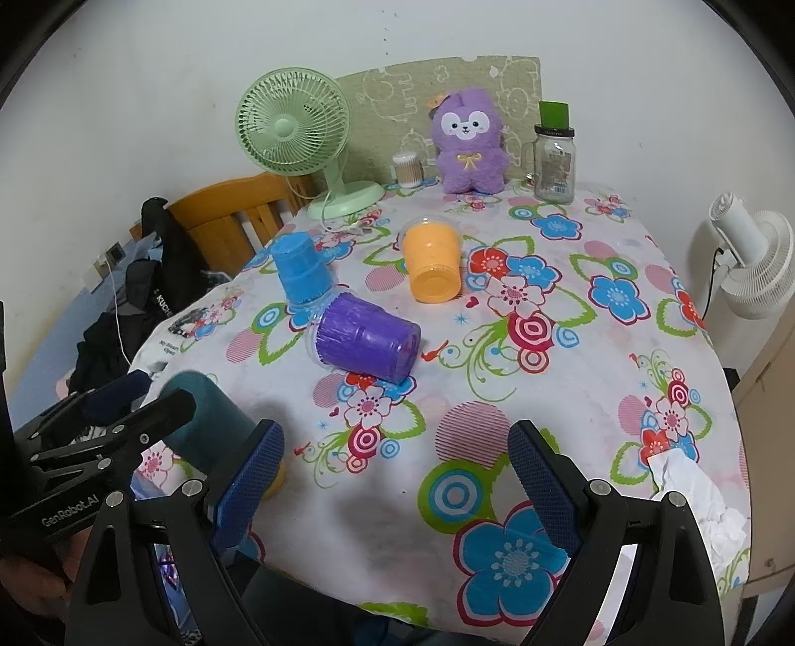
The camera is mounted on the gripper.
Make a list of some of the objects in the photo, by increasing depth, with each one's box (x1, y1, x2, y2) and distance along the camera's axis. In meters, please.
1. purple cup: [314, 292, 421, 384], 0.243 m
2. orange cup: [400, 218, 461, 304], 0.309 m
3. blue cup: [271, 232, 333, 305], 0.356 m
4. green fan: [236, 68, 385, 219], 0.392 m
5. glass jar: [522, 125, 576, 204], 0.408 m
6. purple plush toy: [432, 88, 510, 194], 0.454 m
7. cotton swab container: [393, 152, 423, 189], 0.580 m
8. black bag: [125, 259, 175, 320], 0.745 m
9. wooden chair: [167, 173, 315, 276], 0.793 m

